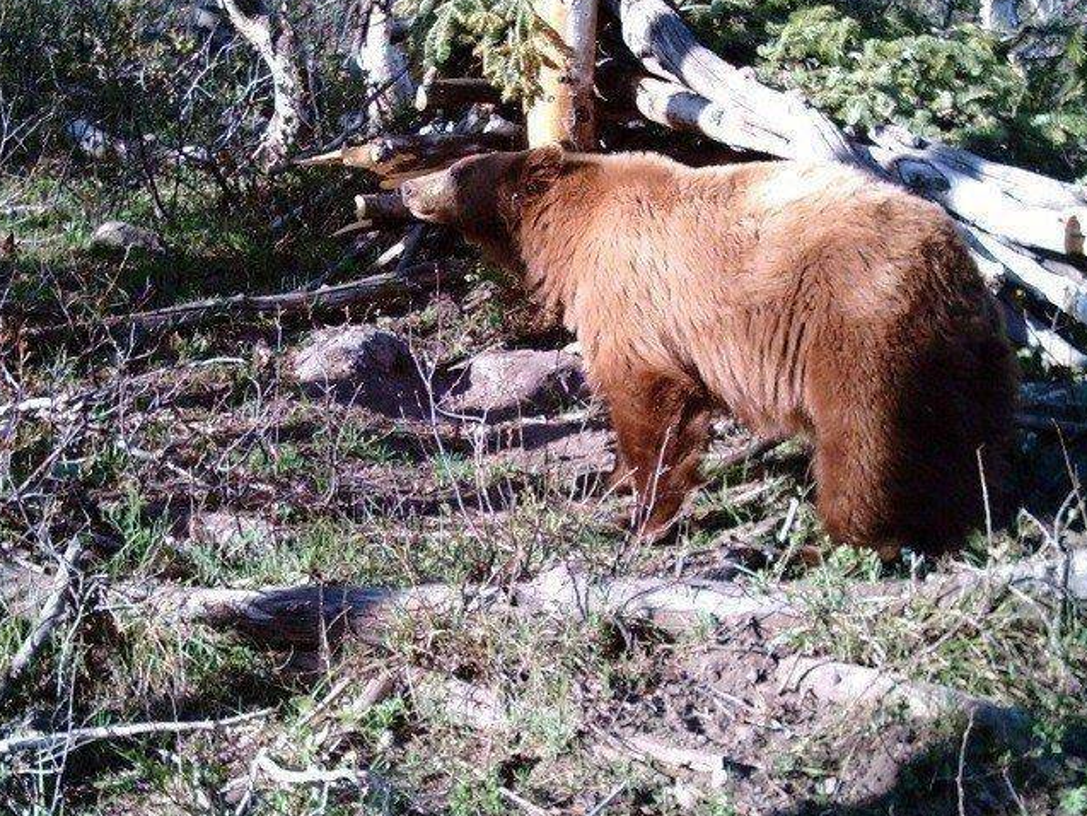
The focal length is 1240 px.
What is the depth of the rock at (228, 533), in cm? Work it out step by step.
Endpoints: (187, 525), (279, 537)
True span ~ 39.4 cm
Apparent span = sqrt((279 - 187)**2 + (537 - 525)**2) = 93 px
Depth = focal length * true span / apparent span = 1240 * 39.4 / 93 = 525.3 cm
